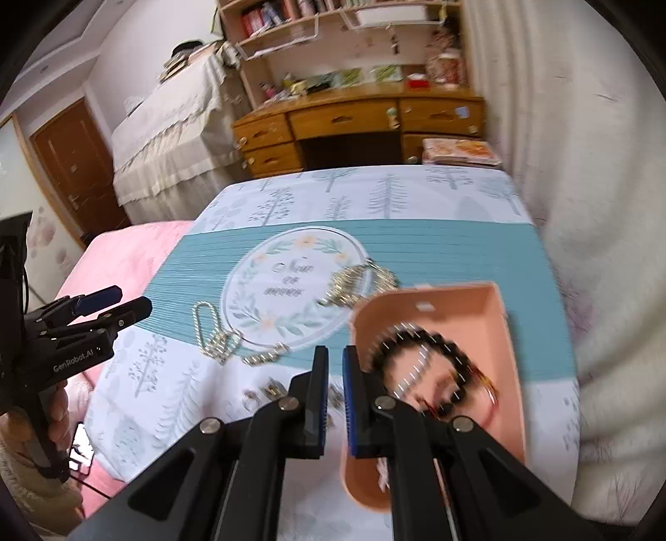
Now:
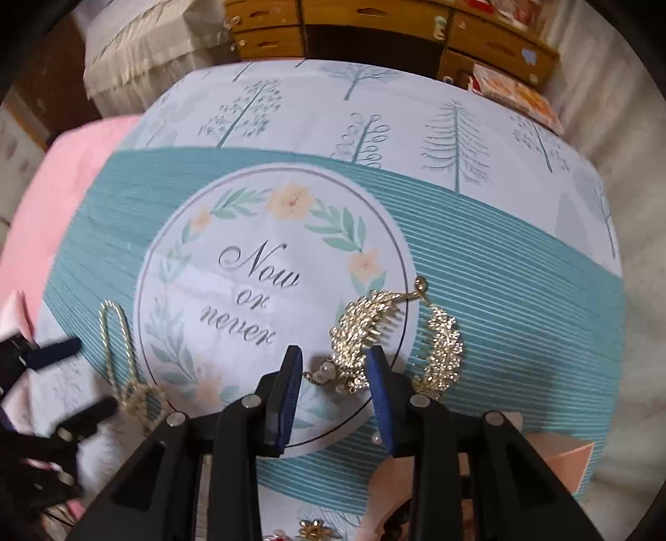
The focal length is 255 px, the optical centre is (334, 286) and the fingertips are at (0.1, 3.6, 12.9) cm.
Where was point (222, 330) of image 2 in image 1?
[276, 295]
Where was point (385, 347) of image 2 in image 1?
[355, 285]
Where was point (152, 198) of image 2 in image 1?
[225, 253]
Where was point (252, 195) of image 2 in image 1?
[287, 242]
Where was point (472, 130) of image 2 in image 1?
[397, 187]
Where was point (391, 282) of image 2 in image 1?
[355, 261]
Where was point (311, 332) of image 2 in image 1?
[320, 285]
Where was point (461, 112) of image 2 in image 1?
[391, 179]
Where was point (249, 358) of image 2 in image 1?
[291, 302]
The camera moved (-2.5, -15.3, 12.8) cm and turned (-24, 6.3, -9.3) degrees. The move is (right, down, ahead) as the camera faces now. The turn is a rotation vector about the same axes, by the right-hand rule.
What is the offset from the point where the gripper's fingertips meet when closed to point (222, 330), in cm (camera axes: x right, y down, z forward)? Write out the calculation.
Same point in image 1: (276, 295)
Lens distortion: small
Without the rotation = (276, 295) rotated by (24, -6.3, 9.3) degrees = (247, 168)
Disparity in y = 168 - 330 = -162 px
Pixels from centre = 168 - 286 = -118 px
Depth = (focal length * move down - pixels from centre * move ahead) / disparity = (255 * (-15.3) - (-118) * 12.8) / (-162) = (-3901.5 - (-1510.4)) / (-162) = -2391.1 / (-162) = 14.8 cm
Right of the camera ~ -7.1 cm
Down from the camera ~ 2.7 cm
Offset = (right, down, depth) - fingertips = (-7.1, 2.7, 14.8) - (0.1, 3.6, 12.9) = (-7.2, -0.9, 1.9) cm
If I closed now, would that point be between the fingertips? no
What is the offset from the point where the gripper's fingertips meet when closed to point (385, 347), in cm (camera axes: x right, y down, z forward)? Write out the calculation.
Same point in image 1: (355, 285)
Lens distortion: small
Without the rotation = (355, 285) rotated by (24, -6.3, 9.3) degrees = (336, 173)
Disparity in y = 173 - 347 = -174 px
Pixels from centre = 173 - 286 = -113 px
Depth = (focal length * move down - pixels from centre * move ahead) / disparity = (255 * (-15.3) - (-113) * 12.8) / (-174) = (-3901.5 - (-1446.4)) / (-174) = -2455.1 / (-174) = 14.1 cm
Right of the camera ~ 2.9 cm
Down from the camera ~ 3.5 cm
Offset = (right, down, depth) - fingertips = (2.9, 3.5, 14.1) - (0.1, 3.6, 12.9) = (2.8, -0.1, 1.2) cm
If I closed now, would that point be between the fingertips? maybe
